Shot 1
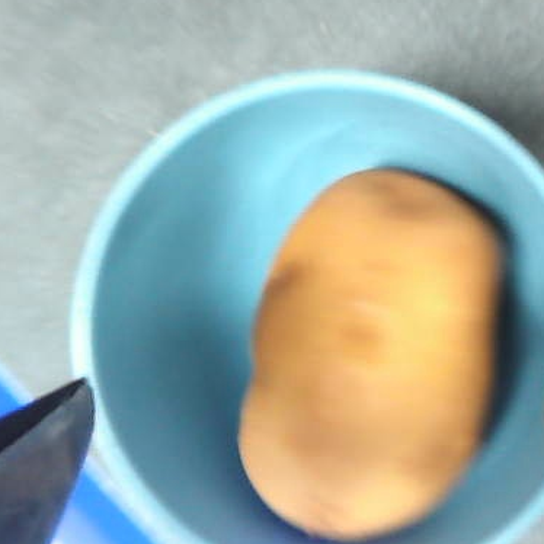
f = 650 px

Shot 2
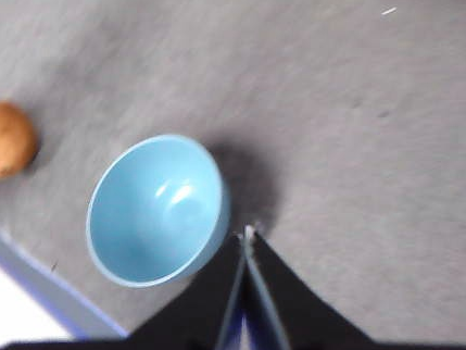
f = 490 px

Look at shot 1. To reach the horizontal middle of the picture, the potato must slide left.
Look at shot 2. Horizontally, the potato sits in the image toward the left.
